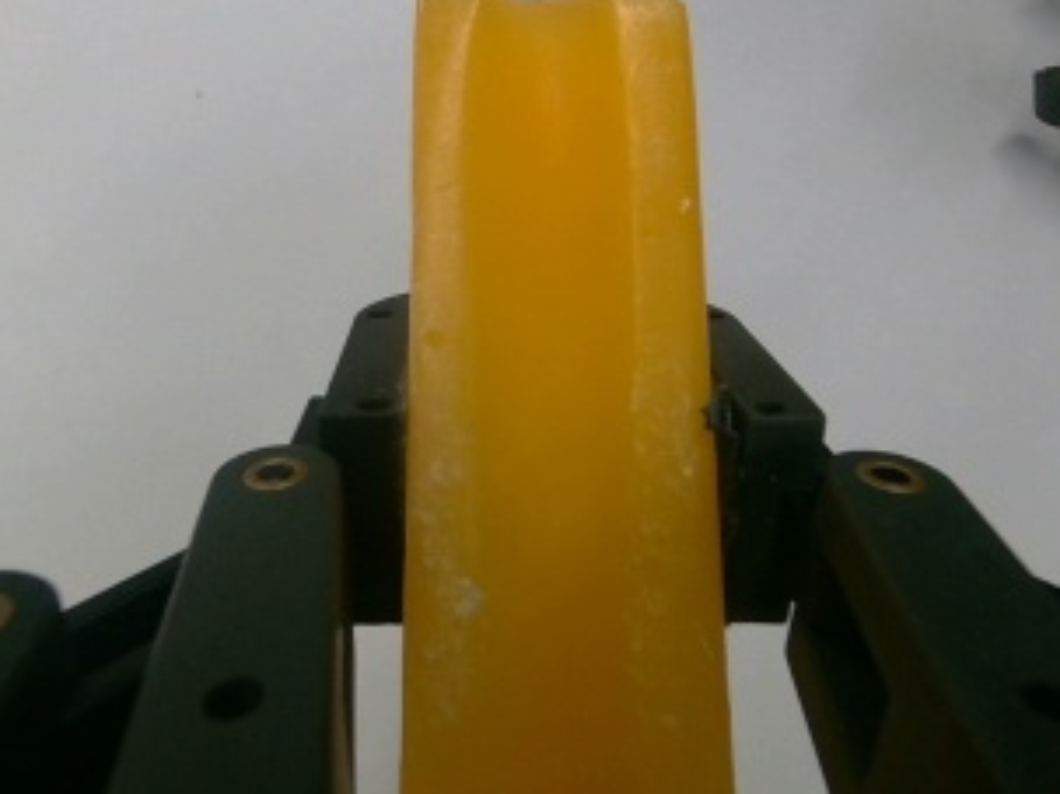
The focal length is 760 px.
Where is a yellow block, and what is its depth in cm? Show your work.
Pixel: (564, 662)
Endpoints: (411, 388), (708, 388)
Span in pixels = 708 − 411 = 297 px
Physical span ≈ 3.1 cm
Distance from the camera = focal length × physical span / span in pixels = 760 × 3.1 / 297 = 7.9 cm
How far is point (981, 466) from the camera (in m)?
0.245
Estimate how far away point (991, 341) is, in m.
0.262
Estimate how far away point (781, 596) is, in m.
0.084
